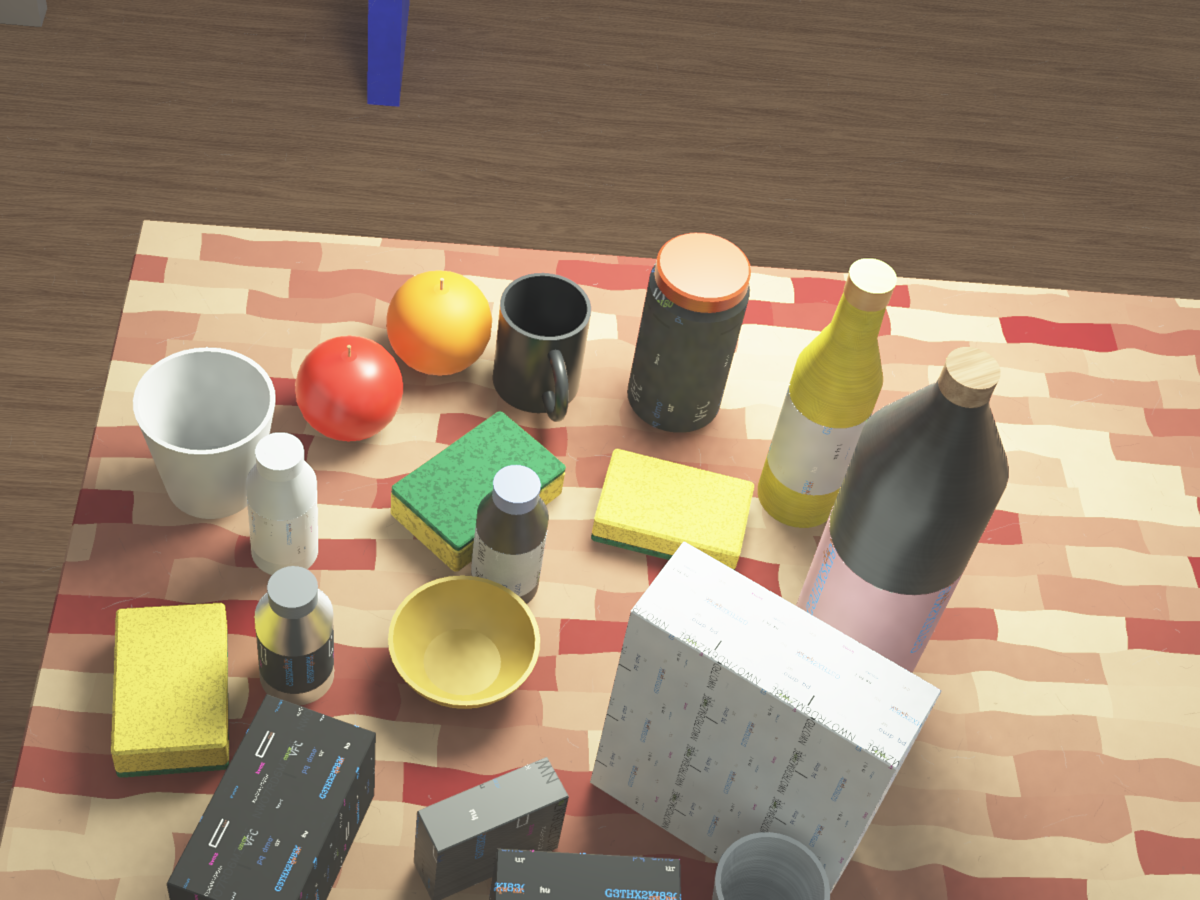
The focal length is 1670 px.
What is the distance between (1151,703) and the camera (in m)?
1.16

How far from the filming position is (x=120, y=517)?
45.38 inches

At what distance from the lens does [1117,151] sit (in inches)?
98.82

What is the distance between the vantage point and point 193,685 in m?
1.04

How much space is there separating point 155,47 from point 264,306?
1269mm

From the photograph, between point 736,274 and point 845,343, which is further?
point 736,274

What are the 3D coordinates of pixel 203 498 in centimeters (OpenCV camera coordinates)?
(-26.9, 3.3, 113.4)

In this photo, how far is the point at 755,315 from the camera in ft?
4.40

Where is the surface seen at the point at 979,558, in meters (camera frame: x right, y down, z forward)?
(0.276, 0.079, 1.216)

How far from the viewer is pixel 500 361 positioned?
1233mm

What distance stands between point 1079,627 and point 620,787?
0.37m

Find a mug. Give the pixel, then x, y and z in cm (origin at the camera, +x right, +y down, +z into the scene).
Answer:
[540, 360], at (-4.3, -6.5, 120.7)

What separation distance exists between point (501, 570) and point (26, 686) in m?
0.86

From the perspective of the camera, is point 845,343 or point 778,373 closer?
point 845,343

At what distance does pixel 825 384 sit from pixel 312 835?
436mm

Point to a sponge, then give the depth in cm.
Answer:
(462, 483), 116.5 cm

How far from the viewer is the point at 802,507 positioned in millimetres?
1196

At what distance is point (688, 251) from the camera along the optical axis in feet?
3.83

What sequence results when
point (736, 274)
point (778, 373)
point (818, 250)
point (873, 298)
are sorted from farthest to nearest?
point (818, 250) → point (778, 373) → point (736, 274) → point (873, 298)
